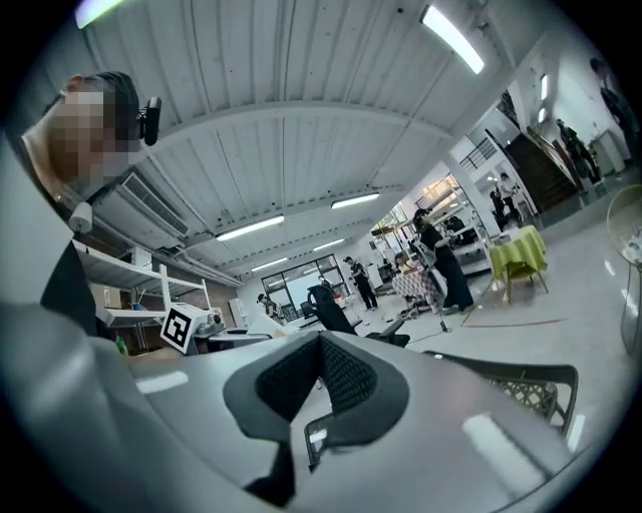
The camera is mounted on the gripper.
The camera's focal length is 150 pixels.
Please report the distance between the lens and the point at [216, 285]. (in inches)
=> about 149.4in
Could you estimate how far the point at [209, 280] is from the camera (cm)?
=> about 351.8cm
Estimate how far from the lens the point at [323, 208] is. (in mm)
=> about 3222mm
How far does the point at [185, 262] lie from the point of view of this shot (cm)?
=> about 230.0cm
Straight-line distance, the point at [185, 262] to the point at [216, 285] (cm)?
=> about 171.1cm
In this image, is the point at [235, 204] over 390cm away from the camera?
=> no
